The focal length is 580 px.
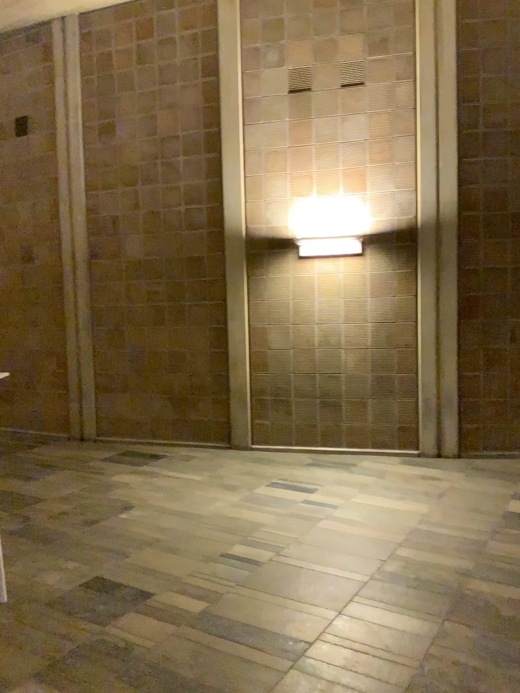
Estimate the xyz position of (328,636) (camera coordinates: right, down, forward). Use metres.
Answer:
(0.30, 1.32, 2.55)

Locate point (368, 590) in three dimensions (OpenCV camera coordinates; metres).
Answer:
(0.56, 1.29, 2.96)

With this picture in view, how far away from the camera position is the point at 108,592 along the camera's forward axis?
3.00 metres

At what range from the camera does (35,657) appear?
2447 millimetres

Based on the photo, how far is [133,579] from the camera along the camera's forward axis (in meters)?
3.14

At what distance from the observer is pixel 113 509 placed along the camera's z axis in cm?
422

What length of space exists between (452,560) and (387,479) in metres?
1.48

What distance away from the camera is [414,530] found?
12.2 ft

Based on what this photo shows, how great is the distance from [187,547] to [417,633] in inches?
59.6

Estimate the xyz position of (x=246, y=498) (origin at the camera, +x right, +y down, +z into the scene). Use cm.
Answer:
(-10, 123, 445)

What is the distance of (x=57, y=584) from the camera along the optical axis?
3.09m

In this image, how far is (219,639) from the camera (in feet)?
8.38

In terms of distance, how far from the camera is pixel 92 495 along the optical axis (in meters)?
4.52

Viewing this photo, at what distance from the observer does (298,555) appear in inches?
134
